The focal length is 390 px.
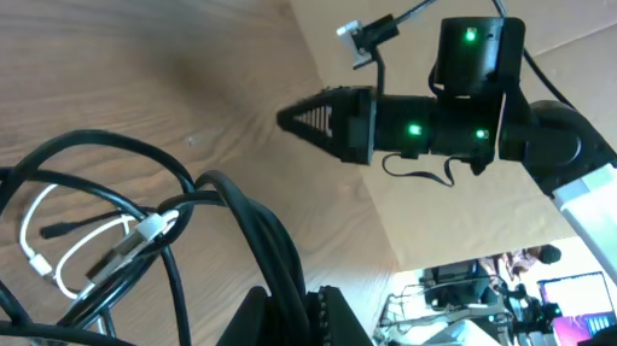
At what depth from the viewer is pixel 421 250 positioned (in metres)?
1.023

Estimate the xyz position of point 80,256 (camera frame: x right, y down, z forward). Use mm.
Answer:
(-211, 77, 354)

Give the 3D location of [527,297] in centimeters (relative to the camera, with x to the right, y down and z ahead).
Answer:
(135.3, 77.1, 245.5)

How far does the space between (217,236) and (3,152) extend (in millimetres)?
258

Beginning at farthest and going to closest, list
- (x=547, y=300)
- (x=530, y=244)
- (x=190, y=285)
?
(x=547, y=300)
(x=530, y=244)
(x=190, y=285)

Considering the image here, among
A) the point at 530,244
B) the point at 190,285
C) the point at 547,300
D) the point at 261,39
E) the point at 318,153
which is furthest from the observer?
the point at 547,300

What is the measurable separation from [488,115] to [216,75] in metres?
0.422

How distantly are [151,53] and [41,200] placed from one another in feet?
0.827

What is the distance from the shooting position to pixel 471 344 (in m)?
1.647

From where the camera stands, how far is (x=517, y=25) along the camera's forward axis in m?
0.319

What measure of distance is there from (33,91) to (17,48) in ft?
0.139

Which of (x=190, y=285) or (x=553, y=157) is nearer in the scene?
(x=553, y=157)

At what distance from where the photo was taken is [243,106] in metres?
0.658

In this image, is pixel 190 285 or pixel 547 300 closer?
pixel 190 285

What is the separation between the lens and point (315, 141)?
390 millimetres

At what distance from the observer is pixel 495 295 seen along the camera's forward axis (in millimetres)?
2719

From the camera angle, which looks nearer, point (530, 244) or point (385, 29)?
point (385, 29)

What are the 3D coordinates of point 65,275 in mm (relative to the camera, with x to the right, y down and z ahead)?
(-215, 91, 339)

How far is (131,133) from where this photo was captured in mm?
443

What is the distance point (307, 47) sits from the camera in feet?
3.198

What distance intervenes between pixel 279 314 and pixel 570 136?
1.034 feet

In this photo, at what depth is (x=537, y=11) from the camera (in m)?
0.780

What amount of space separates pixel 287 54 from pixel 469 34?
590mm
